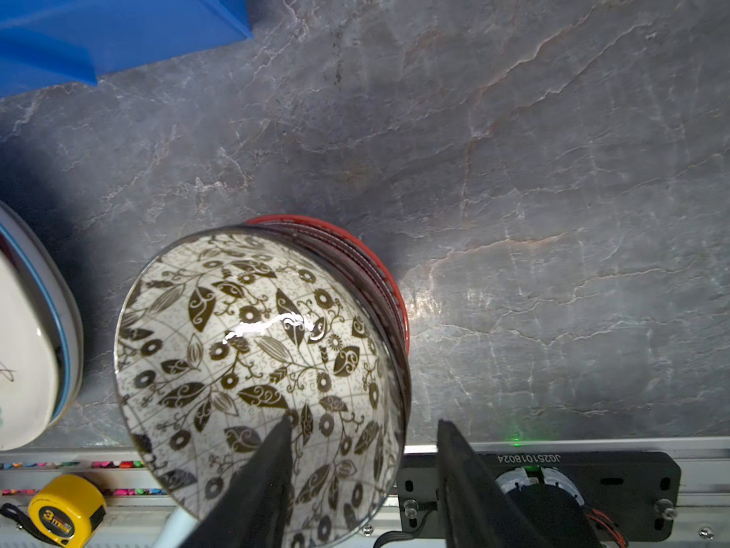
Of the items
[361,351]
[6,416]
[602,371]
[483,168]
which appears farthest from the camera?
[6,416]

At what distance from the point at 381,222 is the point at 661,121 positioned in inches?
6.29

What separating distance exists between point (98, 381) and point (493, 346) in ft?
1.02

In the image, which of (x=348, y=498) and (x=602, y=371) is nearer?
(x=348, y=498)

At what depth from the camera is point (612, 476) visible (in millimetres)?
232

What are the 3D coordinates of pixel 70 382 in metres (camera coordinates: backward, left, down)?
(-0.211, 0.200, 0.069)

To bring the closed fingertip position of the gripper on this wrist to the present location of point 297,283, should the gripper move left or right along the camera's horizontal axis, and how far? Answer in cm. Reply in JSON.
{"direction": "left", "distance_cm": 3.0}

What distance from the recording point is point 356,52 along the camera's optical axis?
169 mm

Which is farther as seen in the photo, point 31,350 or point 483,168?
point 31,350

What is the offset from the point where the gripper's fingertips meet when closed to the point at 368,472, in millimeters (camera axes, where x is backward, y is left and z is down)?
(-25, -3, 24)

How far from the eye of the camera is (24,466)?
11.75 inches

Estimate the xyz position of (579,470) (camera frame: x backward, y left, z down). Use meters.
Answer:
(-0.231, -0.157, 0.135)

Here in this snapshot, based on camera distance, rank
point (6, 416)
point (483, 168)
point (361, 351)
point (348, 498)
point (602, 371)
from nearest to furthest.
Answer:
point (348, 498) < point (361, 351) < point (483, 168) < point (602, 371) < point (6, 416)

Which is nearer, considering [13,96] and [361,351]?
[361,351]

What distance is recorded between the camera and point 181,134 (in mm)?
191

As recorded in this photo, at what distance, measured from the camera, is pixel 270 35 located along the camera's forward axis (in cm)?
17.1

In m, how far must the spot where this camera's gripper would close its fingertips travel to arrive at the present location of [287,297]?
0.07

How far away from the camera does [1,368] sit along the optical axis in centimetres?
22.1

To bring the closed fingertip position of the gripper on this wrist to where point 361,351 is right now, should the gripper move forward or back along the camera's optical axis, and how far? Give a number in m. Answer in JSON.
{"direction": "forward", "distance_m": 0.048}

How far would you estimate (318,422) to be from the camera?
154 millimetres

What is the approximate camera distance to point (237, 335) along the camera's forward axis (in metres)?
0.16

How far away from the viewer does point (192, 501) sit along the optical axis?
13.1 centimetres

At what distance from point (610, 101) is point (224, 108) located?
8.63 inches

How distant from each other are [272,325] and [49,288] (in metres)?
0.15

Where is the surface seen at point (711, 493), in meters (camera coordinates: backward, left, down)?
(-0.228, -0.251, 0.149)

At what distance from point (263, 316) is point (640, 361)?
240 millimetres
